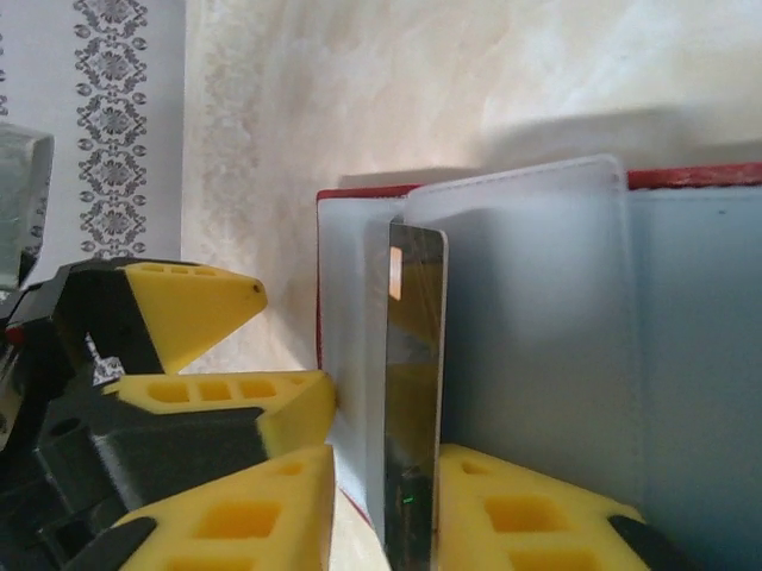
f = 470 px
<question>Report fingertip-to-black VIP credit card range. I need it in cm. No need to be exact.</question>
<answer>About 4 cm</answer>
